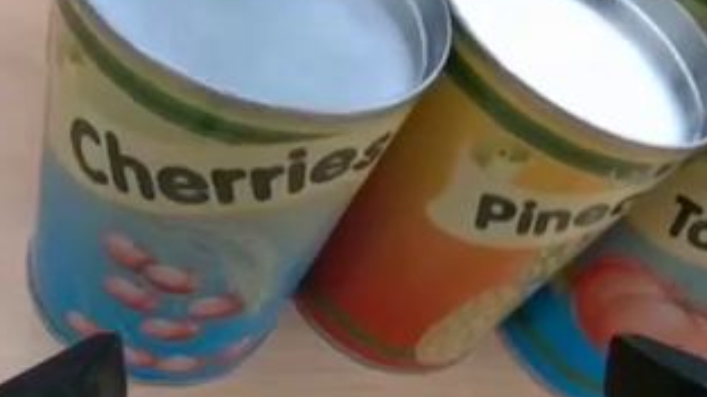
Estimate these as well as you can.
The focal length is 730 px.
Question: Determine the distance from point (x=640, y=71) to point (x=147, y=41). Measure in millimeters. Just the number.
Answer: 98

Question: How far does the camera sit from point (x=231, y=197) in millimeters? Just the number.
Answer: 116

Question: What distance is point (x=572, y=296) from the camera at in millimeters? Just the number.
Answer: 197

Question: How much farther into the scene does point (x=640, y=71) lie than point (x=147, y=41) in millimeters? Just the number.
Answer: 47

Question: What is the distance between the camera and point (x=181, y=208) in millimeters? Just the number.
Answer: 118

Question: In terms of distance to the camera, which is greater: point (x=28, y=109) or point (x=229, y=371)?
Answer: point (x=28, y=109)

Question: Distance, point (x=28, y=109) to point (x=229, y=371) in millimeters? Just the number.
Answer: 96

